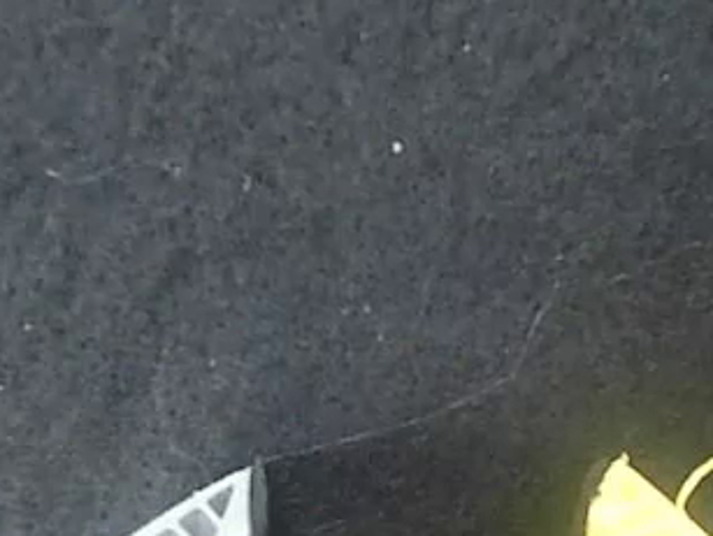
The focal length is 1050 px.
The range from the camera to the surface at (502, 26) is 0.12 meters.
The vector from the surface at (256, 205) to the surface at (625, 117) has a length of 0.04 meters.
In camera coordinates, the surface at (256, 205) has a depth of 0.12 meters.
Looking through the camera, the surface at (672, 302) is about 0.12 meters away.
